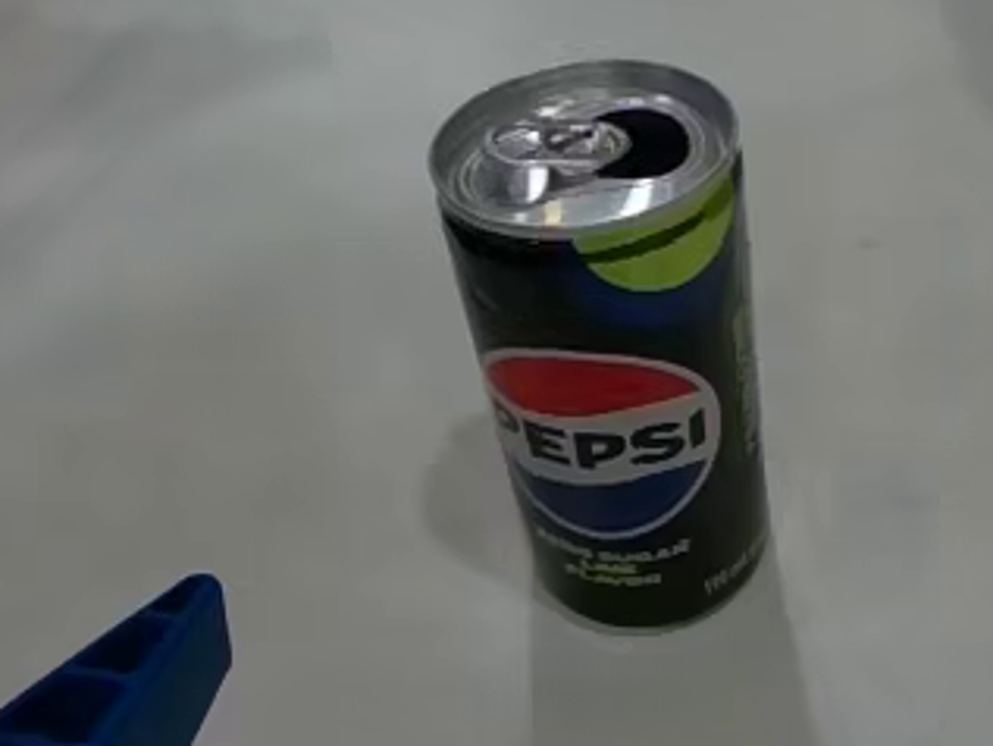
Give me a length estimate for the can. 11.0 centimetres
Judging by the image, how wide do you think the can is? 4.8 centimetres
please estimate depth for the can 19.0 centimetres
